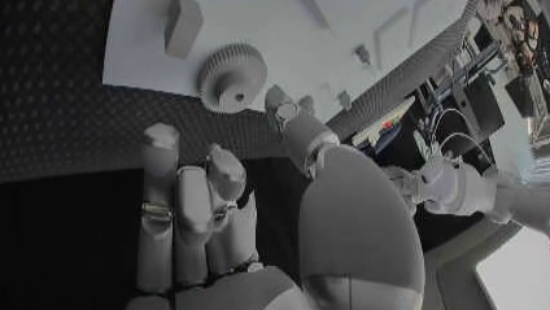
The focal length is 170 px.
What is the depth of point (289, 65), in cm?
16.3
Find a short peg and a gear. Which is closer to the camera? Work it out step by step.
Short peg: pixel (184, 21), depth ≈ 6.3 cm
Gear: pixel (231, 75), depth ≈ 12.2 cm
Compare the depths: 6.3 < 12.2
Closer: short peg
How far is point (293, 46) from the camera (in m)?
0.141
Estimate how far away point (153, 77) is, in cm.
10.5
